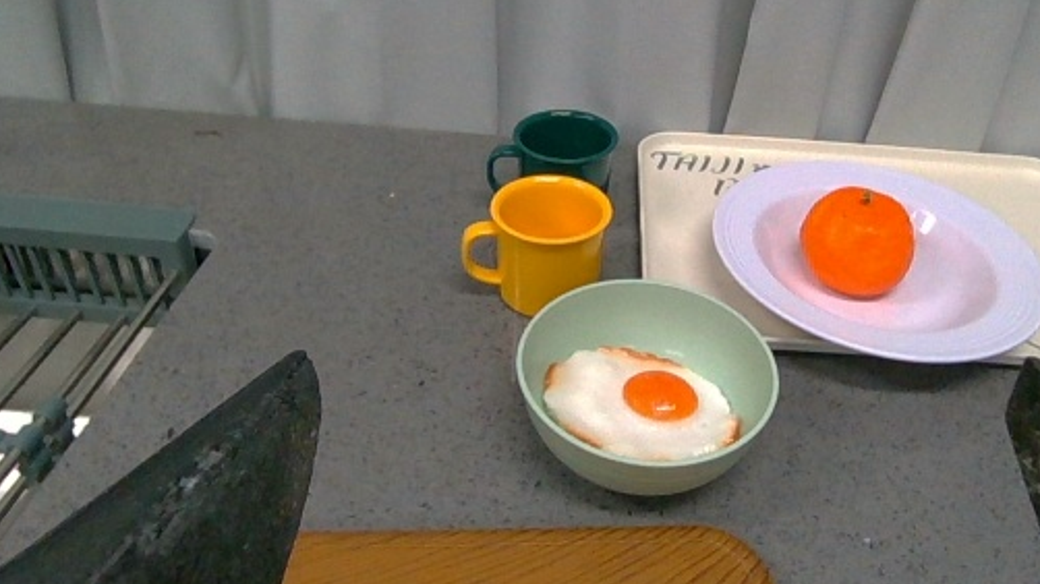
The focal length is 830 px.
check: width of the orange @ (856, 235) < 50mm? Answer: no
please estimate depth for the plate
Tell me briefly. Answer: Roughly 567mm.
